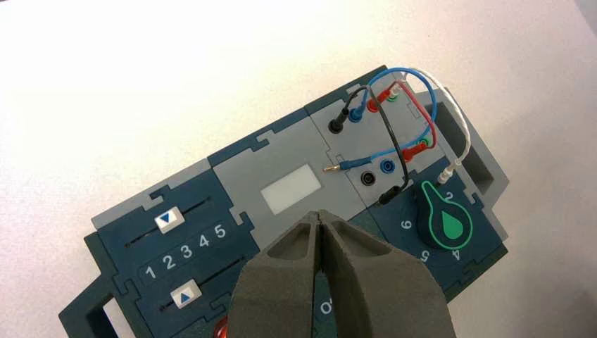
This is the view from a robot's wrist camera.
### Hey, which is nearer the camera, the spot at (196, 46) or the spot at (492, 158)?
the spot at (492, 158)

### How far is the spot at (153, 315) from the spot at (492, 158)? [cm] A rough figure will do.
approximately 34cm

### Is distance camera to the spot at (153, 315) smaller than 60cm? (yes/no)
yes

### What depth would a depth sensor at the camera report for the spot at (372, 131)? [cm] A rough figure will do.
approximately 29cm

